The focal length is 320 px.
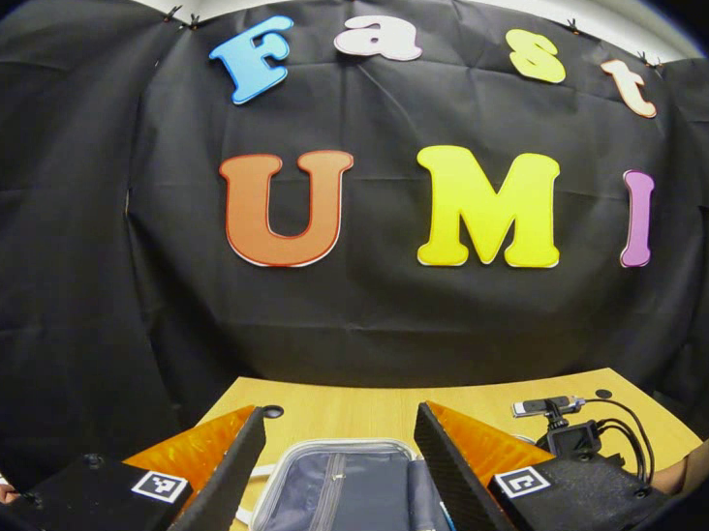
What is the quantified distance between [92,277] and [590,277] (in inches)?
47.07

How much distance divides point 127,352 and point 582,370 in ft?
3.968

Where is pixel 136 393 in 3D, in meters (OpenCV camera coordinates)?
(-0.537, 0.352, 0.551)

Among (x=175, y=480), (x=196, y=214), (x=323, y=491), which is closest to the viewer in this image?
(x=175, y=480)

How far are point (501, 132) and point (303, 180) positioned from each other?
0.479 m

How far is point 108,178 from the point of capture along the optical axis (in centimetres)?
55.3

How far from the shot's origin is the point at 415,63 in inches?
23.34

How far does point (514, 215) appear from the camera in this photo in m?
0.613

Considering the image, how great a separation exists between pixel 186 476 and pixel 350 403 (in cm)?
60.3

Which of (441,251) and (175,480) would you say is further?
(441,251)

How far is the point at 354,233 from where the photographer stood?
64.7 cm

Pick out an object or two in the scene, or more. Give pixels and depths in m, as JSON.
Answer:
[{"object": "suitcase", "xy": [346, 507], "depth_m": 0.282}]

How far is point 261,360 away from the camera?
69.7 centimetres

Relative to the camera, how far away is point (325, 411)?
1.880ft

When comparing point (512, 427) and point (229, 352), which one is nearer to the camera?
point (512, 427)

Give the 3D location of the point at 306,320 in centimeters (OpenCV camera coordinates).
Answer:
(-10.8, 14.1, 67.5)

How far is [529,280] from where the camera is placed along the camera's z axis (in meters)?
0.627

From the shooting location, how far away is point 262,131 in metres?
0.638
